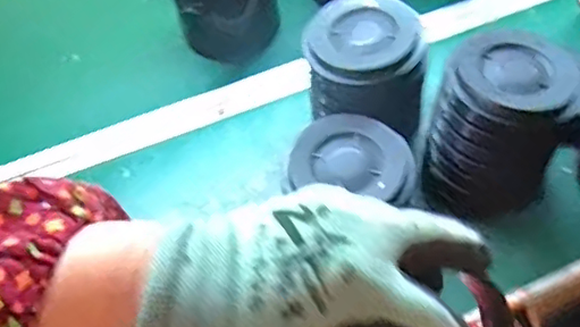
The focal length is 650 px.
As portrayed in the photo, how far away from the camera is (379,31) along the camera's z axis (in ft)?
2.142

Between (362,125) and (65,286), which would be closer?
(65,286)

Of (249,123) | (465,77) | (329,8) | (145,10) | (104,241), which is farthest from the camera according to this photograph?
(145,10)

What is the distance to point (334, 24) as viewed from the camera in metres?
0.660

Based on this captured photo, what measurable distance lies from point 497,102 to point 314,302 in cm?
37.1

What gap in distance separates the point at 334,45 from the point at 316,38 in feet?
0.071

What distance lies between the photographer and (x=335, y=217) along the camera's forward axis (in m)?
0.255

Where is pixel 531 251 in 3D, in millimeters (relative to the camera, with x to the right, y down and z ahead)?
(234, 85, 618)

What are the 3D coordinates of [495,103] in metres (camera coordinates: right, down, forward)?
(0.178, -0.052, 0.550)

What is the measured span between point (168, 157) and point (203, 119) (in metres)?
0.060

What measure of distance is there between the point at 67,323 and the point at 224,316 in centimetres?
6.5

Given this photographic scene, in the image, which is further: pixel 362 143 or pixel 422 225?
pixel 362 143

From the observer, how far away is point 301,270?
0.788 ft

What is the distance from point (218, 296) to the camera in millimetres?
249

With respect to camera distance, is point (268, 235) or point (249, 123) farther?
point (249, 123)

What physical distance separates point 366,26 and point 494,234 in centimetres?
24.7

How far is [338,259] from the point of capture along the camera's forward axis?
0.238 m

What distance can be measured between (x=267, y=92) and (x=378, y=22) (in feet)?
0.566

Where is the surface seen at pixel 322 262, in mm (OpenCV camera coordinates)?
(12, 36, 238)

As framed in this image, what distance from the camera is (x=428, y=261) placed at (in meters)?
0.283

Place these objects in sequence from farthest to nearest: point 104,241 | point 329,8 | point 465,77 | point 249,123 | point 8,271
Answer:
point 249,123 > point 329,8 > point 465,77 > point 104,241 > point 8,271

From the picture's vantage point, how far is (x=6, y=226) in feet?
0.890

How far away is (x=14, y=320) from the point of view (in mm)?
253
